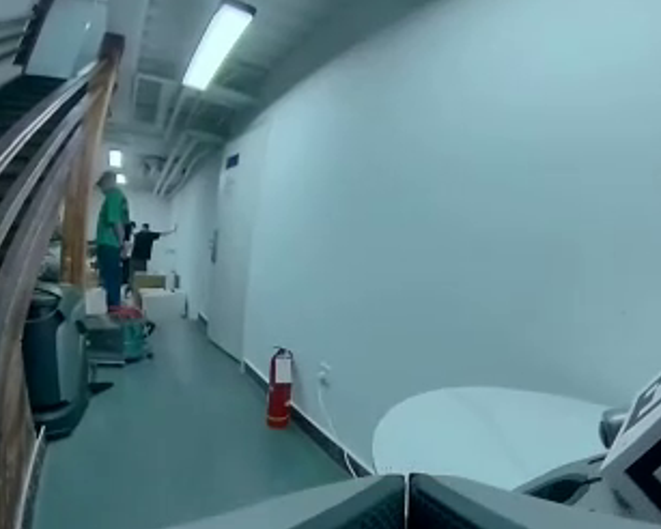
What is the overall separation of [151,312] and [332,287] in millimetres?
4274

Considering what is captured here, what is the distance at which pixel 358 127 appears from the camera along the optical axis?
161.1 centimetres

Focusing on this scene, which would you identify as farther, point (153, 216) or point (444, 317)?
point (153, 216)

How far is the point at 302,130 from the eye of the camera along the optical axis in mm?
2163

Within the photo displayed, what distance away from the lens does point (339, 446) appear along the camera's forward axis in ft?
4.90

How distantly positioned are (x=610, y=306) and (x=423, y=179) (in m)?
0.80

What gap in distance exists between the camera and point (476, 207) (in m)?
0.98

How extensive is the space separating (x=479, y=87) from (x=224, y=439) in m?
2.05

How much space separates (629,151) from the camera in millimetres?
589

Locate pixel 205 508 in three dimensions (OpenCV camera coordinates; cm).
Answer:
(-56.6, 97.5, 112.9)

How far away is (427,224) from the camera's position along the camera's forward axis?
1.16m

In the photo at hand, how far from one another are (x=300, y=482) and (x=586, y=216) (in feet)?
5.13

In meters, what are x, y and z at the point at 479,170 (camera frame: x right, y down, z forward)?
(0.470, -0.319, 0.987)

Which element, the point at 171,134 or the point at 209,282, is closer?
the point at 209,282

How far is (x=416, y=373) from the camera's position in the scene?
1120 millimetres

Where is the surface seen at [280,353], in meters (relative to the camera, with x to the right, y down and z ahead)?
(-0.290, 0.499, 1.830)

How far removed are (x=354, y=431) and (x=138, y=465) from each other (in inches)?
42.30

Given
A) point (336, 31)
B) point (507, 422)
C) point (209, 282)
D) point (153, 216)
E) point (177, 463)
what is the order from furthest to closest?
1. point (153, 216)
2. point (209, 282)
3. point (336, 31)
4. point (177, 463)
5. point (507, 422)

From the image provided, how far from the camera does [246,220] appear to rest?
9.405 feet

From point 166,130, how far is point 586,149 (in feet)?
15.13

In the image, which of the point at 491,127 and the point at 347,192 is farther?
the point at 347,192

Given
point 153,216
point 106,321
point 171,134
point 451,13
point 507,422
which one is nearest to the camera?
point 507,422

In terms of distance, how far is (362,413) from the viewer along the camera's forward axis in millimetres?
1360
